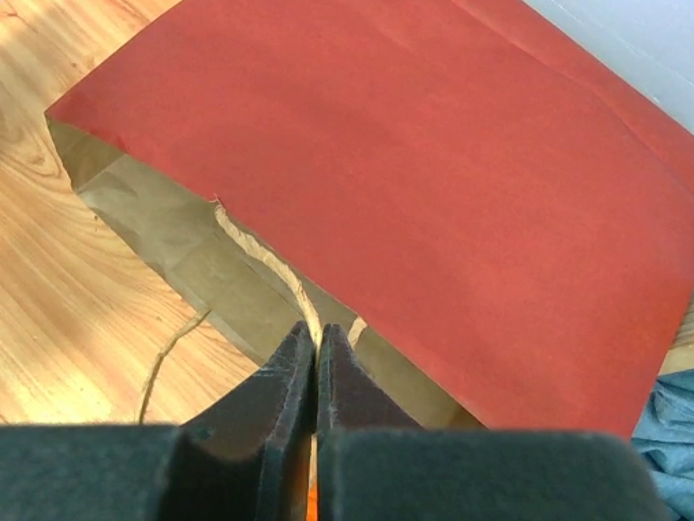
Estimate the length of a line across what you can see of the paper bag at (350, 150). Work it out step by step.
Physical size ≈ 31.6 cm
Endpoints: (169, 9), (651, 385)
Size in the image = √((651 − 169)² + (385 − 9)²) = 611 px
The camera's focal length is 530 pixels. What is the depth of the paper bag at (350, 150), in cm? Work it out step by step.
Distance = focal length × physical size ÷ size in the image = 530 × 31.6 ÷ 611 = 27.4 cm
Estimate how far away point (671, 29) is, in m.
0.34
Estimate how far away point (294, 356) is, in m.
0.12
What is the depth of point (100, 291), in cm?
35.2
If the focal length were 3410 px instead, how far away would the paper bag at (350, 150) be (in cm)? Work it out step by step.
Distance = focal length × physical size ÷ size in the image = 3410 × 31.6 ÷ 611 = 176.4 cm
